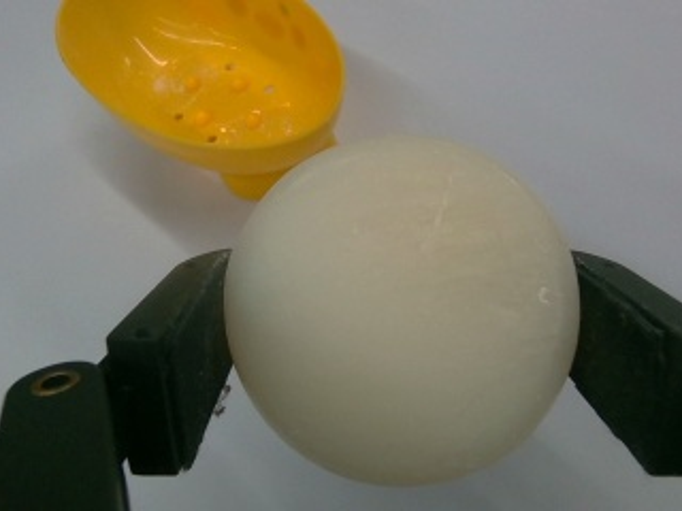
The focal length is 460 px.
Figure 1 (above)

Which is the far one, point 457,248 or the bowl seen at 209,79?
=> bowl seen at 209,79
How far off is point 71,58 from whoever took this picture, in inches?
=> 6.5
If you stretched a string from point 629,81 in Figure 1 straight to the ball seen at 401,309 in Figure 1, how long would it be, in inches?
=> 7.3
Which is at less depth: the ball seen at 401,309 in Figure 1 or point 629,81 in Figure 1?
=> ball seen at 401,309 in Figure 1
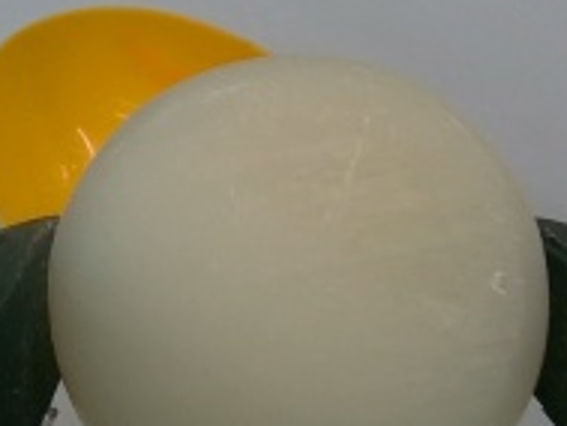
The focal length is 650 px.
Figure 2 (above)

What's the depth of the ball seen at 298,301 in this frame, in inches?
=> 3.0
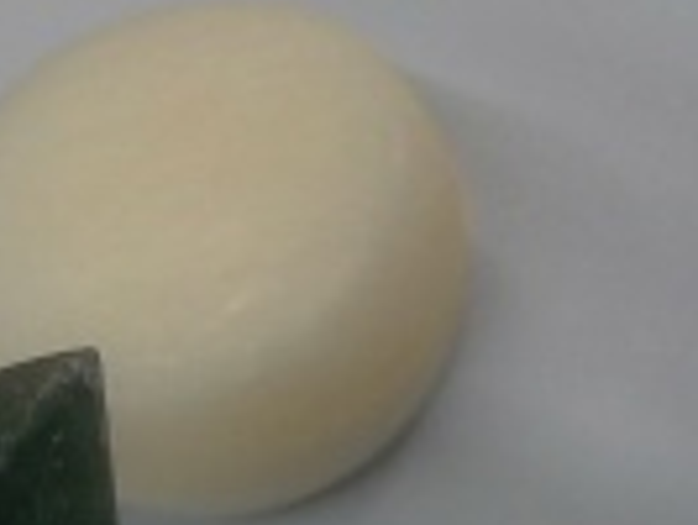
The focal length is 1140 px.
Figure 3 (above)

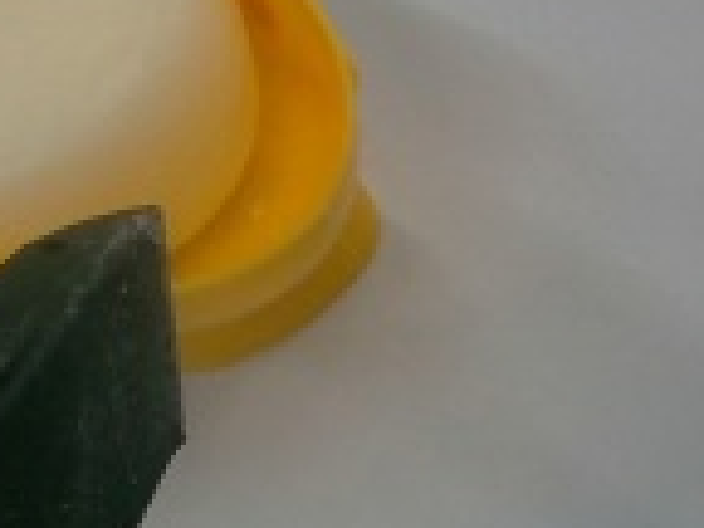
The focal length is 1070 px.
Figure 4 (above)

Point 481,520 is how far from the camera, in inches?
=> 6.8
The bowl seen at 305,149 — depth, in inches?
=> 6.7
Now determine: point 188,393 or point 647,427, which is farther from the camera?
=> point 188,393
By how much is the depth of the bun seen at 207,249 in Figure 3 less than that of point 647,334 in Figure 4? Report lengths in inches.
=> 1.8
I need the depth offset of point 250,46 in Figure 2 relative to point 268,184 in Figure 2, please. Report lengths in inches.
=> 3.1
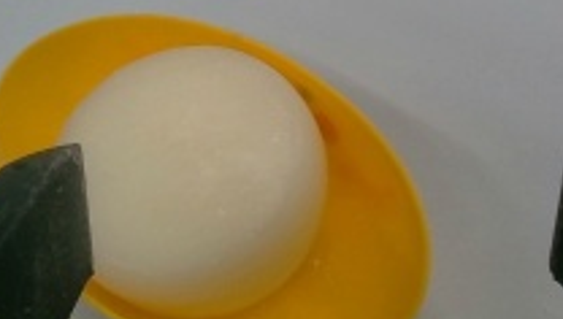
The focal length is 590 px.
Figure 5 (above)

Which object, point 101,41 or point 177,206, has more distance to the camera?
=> point 101,41
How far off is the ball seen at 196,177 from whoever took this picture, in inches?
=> 5.0
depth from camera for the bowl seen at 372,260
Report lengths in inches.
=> 5.6
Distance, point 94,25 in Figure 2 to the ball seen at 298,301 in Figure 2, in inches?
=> 4.7
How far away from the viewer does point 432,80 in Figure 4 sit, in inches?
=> 8.7
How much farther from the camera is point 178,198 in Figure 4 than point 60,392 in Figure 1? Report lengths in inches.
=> 4.0
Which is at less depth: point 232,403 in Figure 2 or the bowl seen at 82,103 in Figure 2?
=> point 232,403 in Figure 2
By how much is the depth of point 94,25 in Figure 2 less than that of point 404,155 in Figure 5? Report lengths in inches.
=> 1.0
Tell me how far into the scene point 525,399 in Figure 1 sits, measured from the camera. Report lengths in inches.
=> 3.1
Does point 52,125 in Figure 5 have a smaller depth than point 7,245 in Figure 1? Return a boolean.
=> True
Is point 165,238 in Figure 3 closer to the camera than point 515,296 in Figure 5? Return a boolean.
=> True
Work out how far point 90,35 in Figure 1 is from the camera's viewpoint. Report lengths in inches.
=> 7.1
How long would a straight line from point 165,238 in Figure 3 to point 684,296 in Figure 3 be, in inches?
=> 2.7
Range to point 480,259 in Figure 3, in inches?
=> 6.4
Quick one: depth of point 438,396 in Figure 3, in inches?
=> 6.0
